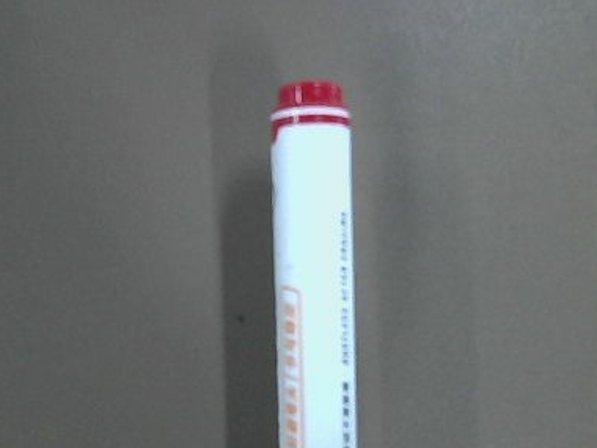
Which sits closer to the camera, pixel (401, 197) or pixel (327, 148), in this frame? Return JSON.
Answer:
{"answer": "pixel (327, 148)"}
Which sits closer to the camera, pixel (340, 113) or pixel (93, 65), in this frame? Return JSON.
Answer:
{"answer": "pixel (340, 113)"}
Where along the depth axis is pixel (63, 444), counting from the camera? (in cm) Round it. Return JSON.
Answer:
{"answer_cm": 17}
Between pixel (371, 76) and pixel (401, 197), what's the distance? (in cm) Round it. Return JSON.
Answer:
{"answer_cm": 3}
